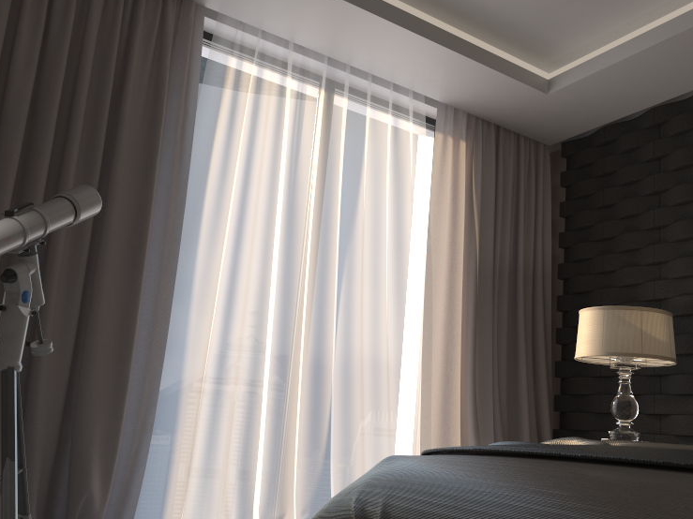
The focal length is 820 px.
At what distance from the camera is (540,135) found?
5.10 m

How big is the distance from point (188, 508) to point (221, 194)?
1.39 m

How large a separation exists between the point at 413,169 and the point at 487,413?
143cm

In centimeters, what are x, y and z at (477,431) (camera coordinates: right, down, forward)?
(71, 93, 445)

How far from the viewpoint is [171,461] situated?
3.63 metres

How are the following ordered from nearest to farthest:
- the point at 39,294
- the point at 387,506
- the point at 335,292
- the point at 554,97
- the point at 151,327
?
the point at 387,506 → the point at 39,294 → the point at 151,327 → the point at 335,292 → the point at 554,97

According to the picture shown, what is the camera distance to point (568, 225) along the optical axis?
198 inches

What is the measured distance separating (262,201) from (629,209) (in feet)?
6.74

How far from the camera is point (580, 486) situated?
1.65m

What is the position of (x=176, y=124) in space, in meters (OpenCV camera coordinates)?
(-0.75, -0.60, 3.74)

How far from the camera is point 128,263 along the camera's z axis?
3.50 metres

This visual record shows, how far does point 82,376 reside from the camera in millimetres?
3310

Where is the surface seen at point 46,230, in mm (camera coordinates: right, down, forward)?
(-955, -95, 2773)

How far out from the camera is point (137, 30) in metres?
3.68

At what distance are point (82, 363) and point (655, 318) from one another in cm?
240

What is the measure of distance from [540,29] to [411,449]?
7.55 feet

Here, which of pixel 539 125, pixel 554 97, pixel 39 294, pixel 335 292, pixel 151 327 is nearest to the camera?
pixel 39 294

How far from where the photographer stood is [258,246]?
13.1ft

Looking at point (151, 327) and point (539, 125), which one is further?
point (539, 125)

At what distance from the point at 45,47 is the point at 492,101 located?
7.77 ft

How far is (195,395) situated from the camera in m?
3.70

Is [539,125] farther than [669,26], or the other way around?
[539,125]
